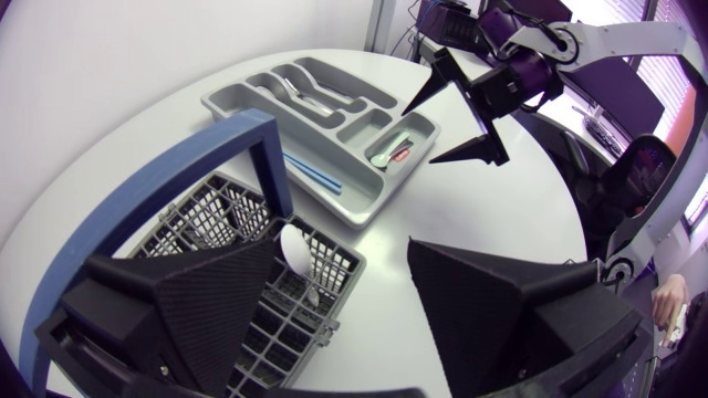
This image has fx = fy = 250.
Operator: The point at [524, 324] vs the white spoon seen at [295, 249], which is nearer the lens?
Robot: Weighing the point at [524, 324] against the white spoon seen at [295, 249] for camera distance, the nearer is the point at [524, 324].
Operator: camera to the point at [395, 64] distance pls
Robot: From where the picture was taken, the point at [395, 64] is about 72.3 centimeters away.
Operator: Give me the range from the camera to the point at [310, 80].
Robot: The image puts the point at [310, 80] at a depth of 49.2 centimeters.
Operator: Give me the depth of the point at [438, 377].
Robot: The depth of the point at [438, 377] is 19.7 centimeters.
Operator: What's the camera's distance to the point at [555, 157]?
Robot: In camera coordinates, the point at [555, 157] has a depth of 89.3 centimeters.
Operator: How much larger is the depth of the point at [379, 53] than that of the point at [279, 218]?
Robot: In this image, the point at [379, 53] is behind the point at [279, 218] by roughly 62.9 centimeters.
Operator: What's the length of the vector from the point at [310, 80] to the white spoon seen at [295, 249]?
Robot: The distance from the point at [310, 80] to the white spoon seen at [295, 249] is 43.7 centimeters.
